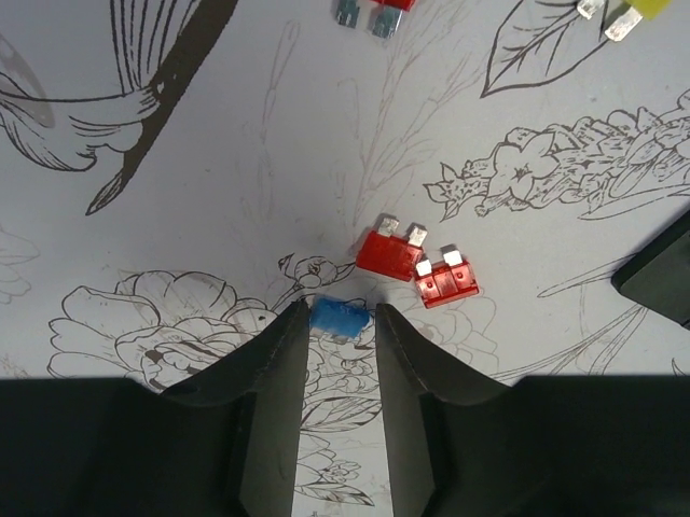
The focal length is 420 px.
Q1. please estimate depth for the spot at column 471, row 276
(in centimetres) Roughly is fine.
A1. Around 14 centimetres.

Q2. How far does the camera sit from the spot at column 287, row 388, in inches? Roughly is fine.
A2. Around 4 inches.

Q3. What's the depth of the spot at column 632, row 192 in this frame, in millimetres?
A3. Around 123 millimetres.

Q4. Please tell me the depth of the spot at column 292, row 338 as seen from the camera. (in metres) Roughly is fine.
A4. Around 0.11 metres.

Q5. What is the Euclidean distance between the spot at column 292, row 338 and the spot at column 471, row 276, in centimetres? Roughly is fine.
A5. Around 7 centimetres.

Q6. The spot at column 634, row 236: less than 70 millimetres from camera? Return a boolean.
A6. False

